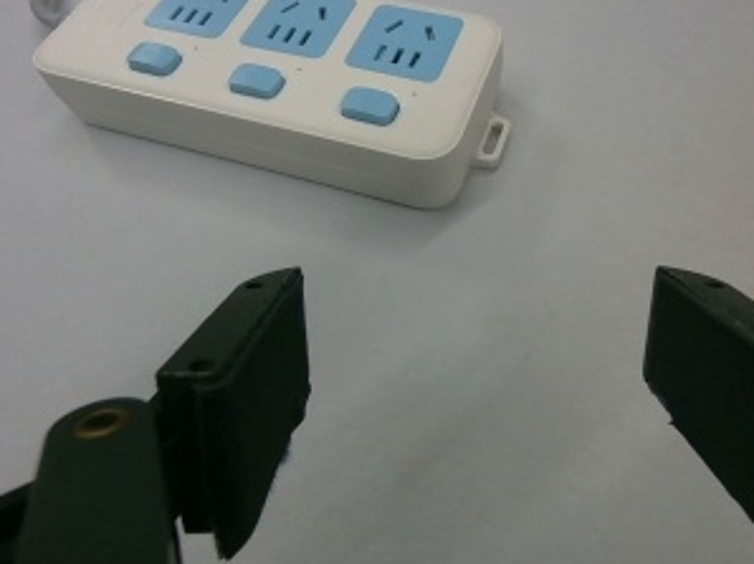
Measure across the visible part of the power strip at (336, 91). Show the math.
Actual size ≈ 17.5 cm
Edges: (45, 40), (506, 121)
Size in the image = √((506 - 45)² + (121 - 40)²) = 468 px
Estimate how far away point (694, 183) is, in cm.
19.5
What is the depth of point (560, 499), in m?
0.146
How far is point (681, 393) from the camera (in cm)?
8.9
